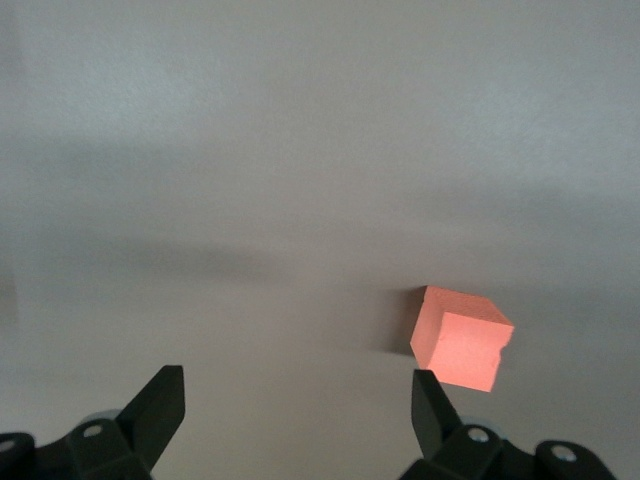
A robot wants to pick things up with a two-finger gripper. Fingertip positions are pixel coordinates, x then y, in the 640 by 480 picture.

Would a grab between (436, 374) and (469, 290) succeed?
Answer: Yes

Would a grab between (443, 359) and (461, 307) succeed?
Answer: No

